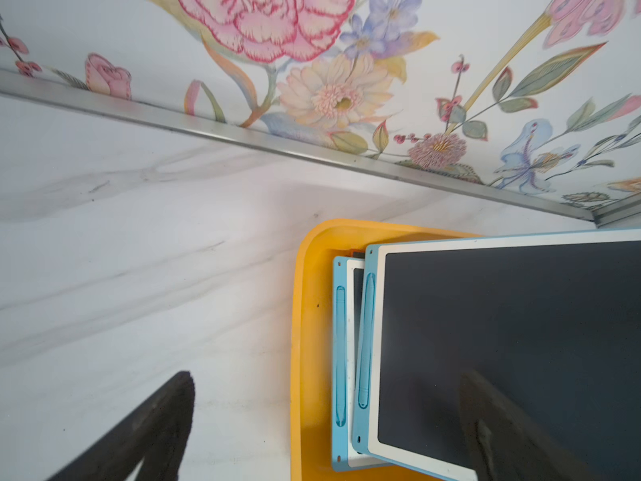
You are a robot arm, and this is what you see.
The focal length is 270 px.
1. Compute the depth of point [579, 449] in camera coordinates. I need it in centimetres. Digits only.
18.1
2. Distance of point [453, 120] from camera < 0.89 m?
yes
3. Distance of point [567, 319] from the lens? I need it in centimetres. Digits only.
20.0
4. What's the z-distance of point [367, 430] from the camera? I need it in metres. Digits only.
0.247
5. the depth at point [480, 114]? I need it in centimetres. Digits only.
35.1
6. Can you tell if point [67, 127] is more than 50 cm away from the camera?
no
